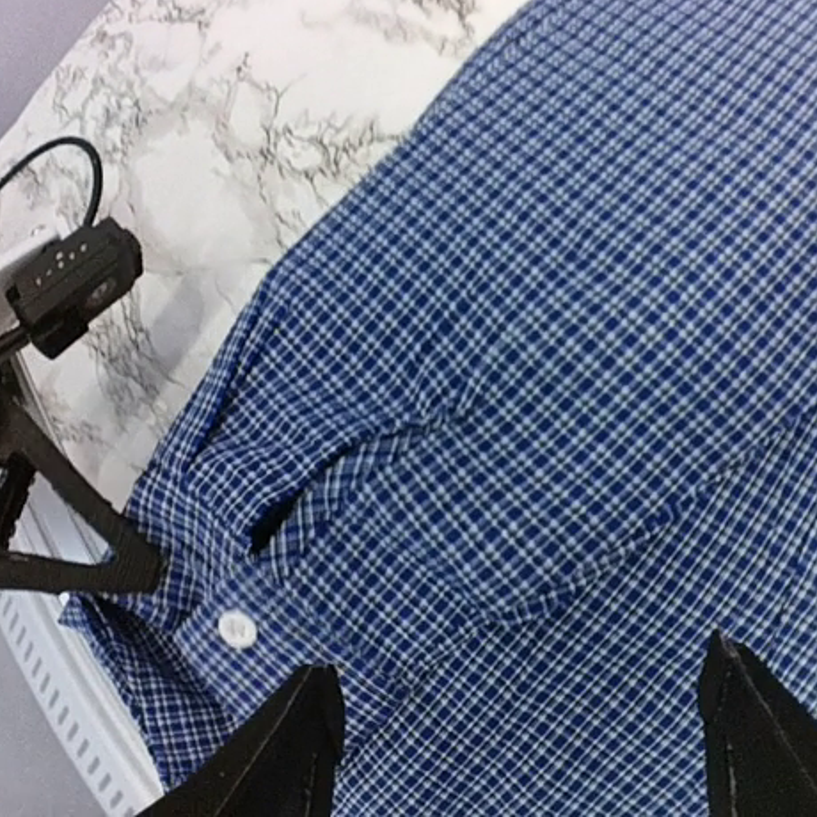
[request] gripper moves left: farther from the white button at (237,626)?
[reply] No
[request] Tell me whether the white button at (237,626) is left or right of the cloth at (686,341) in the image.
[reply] left
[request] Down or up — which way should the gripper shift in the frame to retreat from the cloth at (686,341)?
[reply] down
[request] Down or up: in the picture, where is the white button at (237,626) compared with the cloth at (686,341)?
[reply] down
